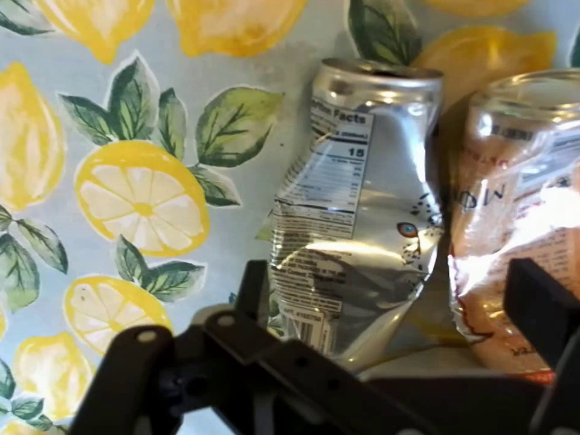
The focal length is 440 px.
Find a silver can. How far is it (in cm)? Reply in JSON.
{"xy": [352, 182], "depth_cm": 19.9}
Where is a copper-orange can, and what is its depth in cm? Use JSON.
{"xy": [533, 175], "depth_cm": 19.0}
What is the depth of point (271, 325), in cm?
29.0
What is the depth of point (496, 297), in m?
0.222
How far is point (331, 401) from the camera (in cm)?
8.0
